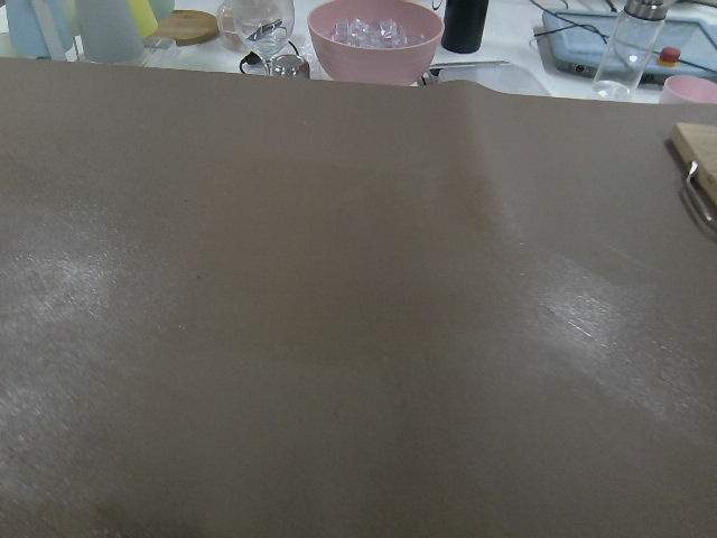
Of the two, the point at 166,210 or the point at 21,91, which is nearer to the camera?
the point at 166,210

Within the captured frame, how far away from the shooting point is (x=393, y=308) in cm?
37.4

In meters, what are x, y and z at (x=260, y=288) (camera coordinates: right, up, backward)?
(-0.073, -0.012, -0.383)

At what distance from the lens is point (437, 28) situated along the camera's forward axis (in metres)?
0.752

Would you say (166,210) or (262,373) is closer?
(262,373)

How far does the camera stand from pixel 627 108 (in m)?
0.581

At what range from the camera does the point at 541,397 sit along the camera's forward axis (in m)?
0.329

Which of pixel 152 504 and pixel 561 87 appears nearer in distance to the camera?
pixel 152 504

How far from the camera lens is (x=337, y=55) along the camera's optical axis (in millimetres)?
695

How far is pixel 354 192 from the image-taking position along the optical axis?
0.464m

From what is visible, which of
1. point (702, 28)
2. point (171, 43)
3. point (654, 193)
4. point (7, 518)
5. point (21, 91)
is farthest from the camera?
point (702, 28)

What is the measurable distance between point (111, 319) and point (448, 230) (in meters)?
0.265

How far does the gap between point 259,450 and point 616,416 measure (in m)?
0.218

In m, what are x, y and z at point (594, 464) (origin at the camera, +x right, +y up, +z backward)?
(0.135, -0.111, -0.300)

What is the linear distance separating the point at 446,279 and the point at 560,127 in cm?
26.5

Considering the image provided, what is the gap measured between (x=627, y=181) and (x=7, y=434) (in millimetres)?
525

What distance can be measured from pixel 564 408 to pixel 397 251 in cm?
16.7

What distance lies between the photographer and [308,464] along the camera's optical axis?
0.295 meters

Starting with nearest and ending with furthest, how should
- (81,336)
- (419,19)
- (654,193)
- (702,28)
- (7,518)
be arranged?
(7,518) < (81,336) < (654,193) < (419,19) < (702,28)

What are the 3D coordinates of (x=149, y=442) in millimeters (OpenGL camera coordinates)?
(-121, -98, -300)

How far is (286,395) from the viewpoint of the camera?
32.4 cm

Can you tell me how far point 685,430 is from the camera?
0.316 m

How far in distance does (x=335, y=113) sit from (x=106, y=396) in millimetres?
362
